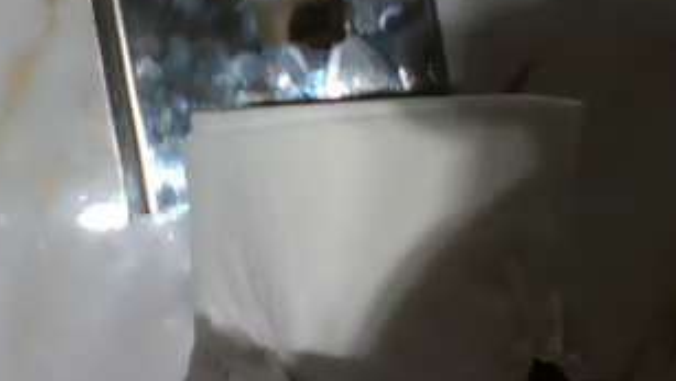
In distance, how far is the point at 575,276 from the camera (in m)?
0.31

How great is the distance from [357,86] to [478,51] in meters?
0.04

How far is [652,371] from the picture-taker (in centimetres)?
31.4

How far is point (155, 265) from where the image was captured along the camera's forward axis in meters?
0.30

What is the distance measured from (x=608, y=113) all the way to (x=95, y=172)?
15.6 cm

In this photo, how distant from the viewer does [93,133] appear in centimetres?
30.0

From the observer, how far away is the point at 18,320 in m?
0.30

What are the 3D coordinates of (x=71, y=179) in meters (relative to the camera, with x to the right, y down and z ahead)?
(-0.082, -0.003, 0.300)

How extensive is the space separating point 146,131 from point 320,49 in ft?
0.19

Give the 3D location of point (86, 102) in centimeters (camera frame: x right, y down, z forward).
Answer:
(-7.7, -2.7, 29.9)

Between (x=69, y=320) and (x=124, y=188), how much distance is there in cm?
4.4

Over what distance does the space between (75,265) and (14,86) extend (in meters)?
0.06

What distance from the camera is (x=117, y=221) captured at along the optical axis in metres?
0.30

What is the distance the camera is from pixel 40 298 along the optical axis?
0.30m

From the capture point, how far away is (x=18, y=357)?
0.30 metres

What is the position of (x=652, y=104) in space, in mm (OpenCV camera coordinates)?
(94, -26, 311)

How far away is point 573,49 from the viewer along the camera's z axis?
1.014 feet

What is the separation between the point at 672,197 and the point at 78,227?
0.18 m
